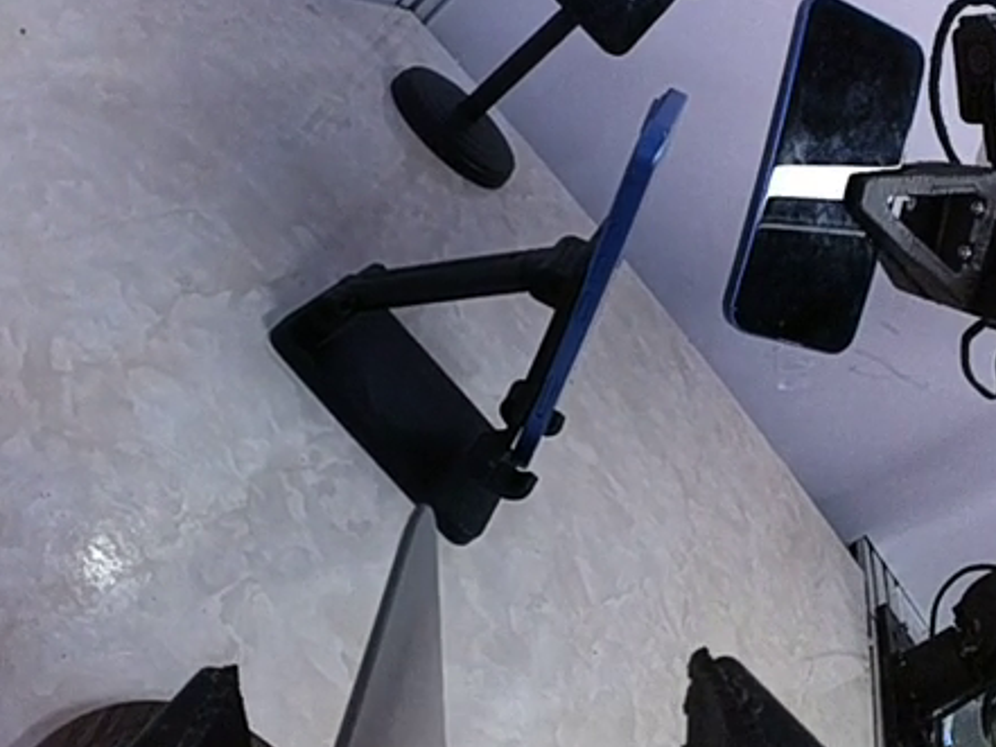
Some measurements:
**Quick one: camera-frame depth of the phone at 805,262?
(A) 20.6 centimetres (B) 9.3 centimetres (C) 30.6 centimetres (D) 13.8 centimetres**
(C)

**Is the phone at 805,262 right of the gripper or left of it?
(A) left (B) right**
(B)

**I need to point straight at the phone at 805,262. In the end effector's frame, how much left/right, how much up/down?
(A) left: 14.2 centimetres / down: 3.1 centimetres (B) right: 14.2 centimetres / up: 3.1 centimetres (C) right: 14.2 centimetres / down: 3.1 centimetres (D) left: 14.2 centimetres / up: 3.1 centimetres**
(C)

